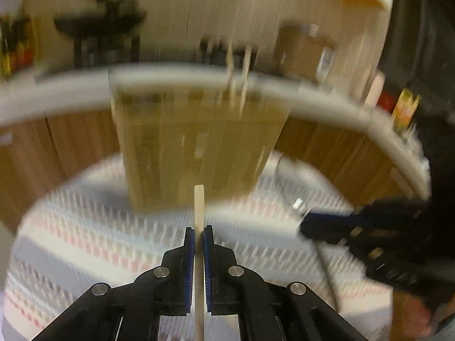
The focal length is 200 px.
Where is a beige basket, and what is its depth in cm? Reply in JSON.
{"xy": [183, 138], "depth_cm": 18.1}
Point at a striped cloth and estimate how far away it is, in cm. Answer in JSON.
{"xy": [83, 236], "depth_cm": 21.2}
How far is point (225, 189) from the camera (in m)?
0.261
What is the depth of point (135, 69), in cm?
35.1
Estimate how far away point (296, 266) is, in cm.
22.1
